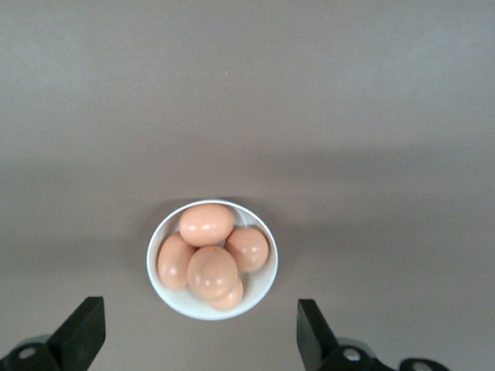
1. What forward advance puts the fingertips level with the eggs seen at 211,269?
0.098 m
